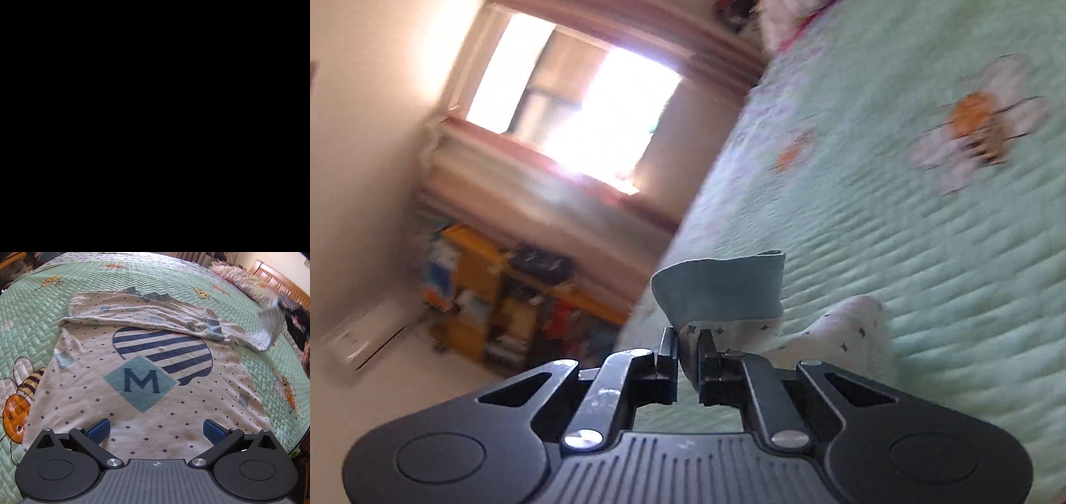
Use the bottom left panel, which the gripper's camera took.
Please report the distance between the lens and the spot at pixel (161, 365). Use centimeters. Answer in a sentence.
The spot at pixel (161, 365) appears at a camera distance of 20.9 cm.
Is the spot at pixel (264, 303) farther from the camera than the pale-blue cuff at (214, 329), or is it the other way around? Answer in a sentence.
Of the spot at pixel (264, 303) and the pale-blue cuff at (214, 329), the camera is farther from the spot at pixel (264, 303).
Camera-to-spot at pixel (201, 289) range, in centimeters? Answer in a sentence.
The spot at pixel (201, 289) sits 50.7 cm from the camera.
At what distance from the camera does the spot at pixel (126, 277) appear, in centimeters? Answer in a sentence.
The distance from the camera to the spot at pixel (126, 277) is 39.7 cm.
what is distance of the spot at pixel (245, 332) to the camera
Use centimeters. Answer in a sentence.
As far as I can tell, the spot at pixel (245, 332) is 38.4 cm from the camera.
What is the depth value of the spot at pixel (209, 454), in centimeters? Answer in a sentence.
The distance between the lens and the spot at pixel (209, 454) is 6.6 cm.
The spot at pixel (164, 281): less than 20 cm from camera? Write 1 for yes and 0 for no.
0
